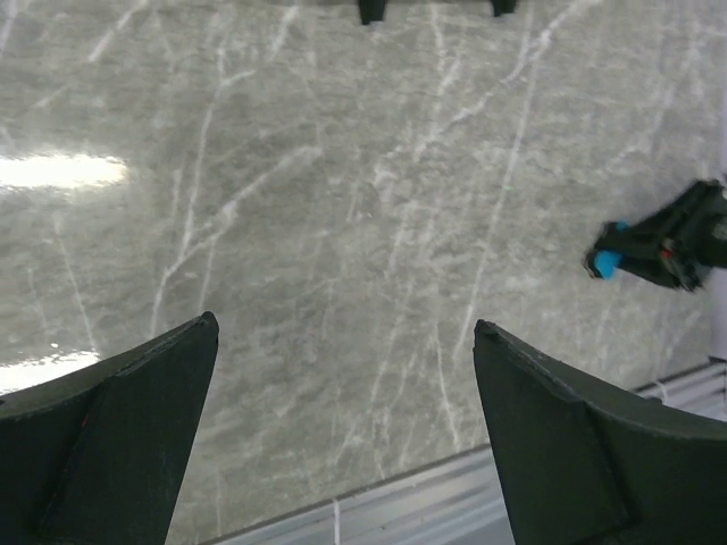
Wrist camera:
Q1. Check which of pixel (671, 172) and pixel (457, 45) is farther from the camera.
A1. Pixel (671, 172)

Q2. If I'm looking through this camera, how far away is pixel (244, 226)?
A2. About 34.5cm

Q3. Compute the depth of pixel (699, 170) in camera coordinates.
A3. About 62.7cm

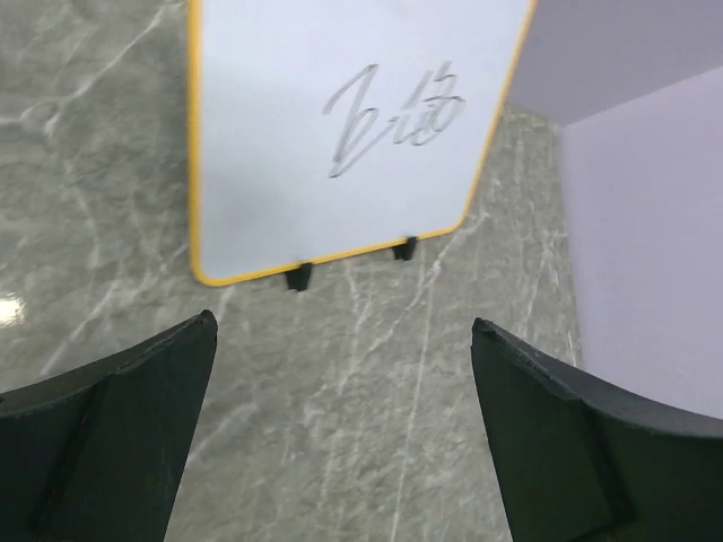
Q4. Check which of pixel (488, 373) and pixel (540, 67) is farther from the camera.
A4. Pixel (540, 67)

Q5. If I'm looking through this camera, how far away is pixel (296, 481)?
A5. About 42.1cm

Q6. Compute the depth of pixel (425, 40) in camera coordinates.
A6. About 38.0cm

